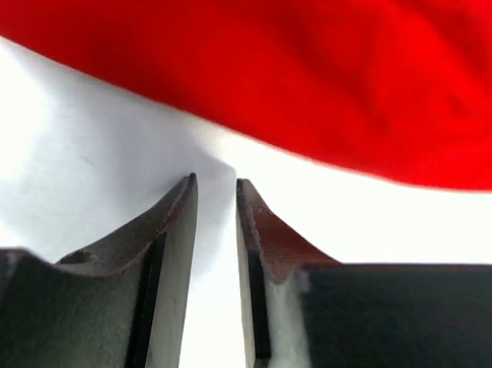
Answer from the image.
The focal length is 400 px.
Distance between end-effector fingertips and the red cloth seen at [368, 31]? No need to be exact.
8 centimeters
